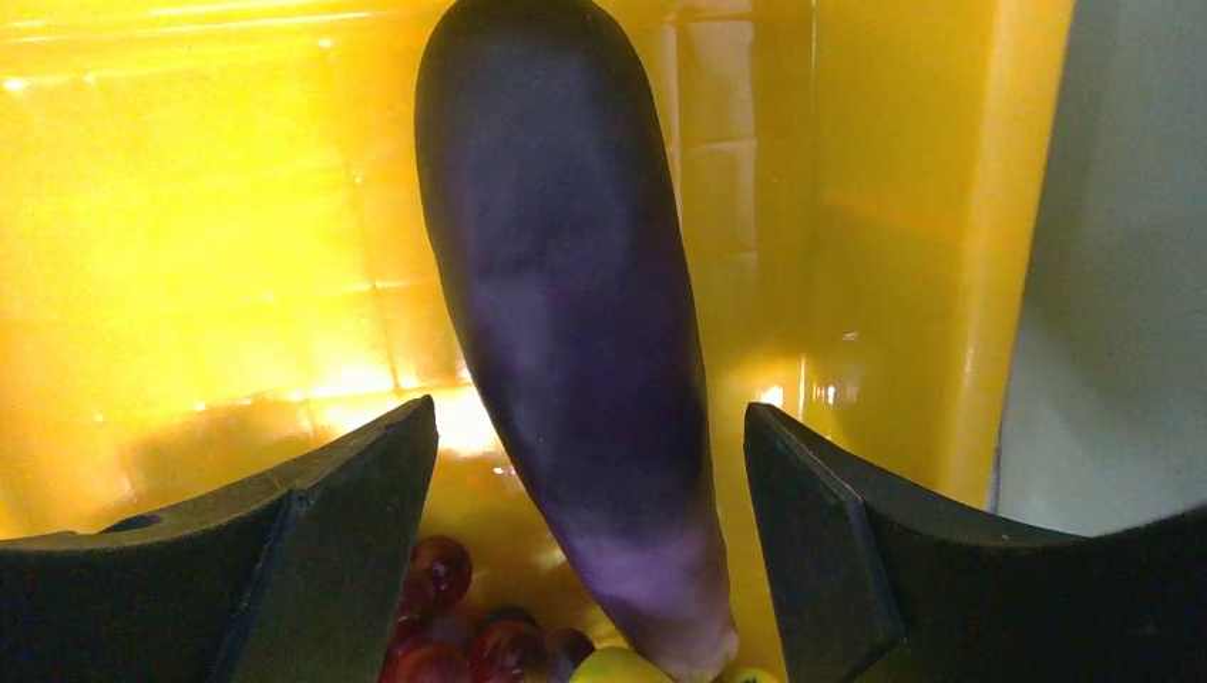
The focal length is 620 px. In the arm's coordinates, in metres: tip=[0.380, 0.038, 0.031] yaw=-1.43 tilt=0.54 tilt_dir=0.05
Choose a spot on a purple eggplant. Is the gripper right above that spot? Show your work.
Purple eggplant: at (547, 192)
Where the gripper would land: (590, 416)
Error right in the image ≈ -0.007 m
Error up in the image ≈ 0.056 m
Image right, in the arm's axes = (cos(yaw), sin(yaw)) = (cos(-1.43), sin(-1.43)) = (0.140, -0.990)
Image up, in the arm's axes = (-sin(yaw), cos(yaw)) = (0.990, 0.140)
Move = error right × image right + error up × image up = -0.007 × (0.140, -0.990) + 0.056 × (0.990, 0.140) = (0.054, 0.015) m
Target = tip + move = (0.380, 0.038) + (0.054, 0.015) = (0.434, 0.053) m
Length of the move = √(0.054² + 0.015²) = 0.056 m
Lined up (within 0.02 m)? 0.056 ≥ 0.02, so no
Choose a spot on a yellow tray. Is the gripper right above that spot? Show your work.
Yellow tray: at (224, 320)
Where the gripper would land: (590, 416)
Error right in the image ≈ -0.090 m
Error up in the image ≈ 0.021 m
Image right, in the arm's axes = (cos(yaw), sin(yaw)) = (cos(-1.43), sin(-1.43)) = (0.140, -0.990)
Image up, in the arm's axes = (-sin(yaw), cos(yaw)) = (0.990, 0.140)
Move = error right × image right + error up × image up = -0.090 × (0.140, -0.990) + 0.021 × (0.990, 0.140) = (0.008, 0.092) m
Target = tip + move = (0.380, 0.038) + (0.008, 0.092) = (0.388, 0.130) m
Length of the move = √(0.008² + 0.092²) = 0.092 m
Lined up (within 0.02 m)? 0.092 ≥ 0.02, so no
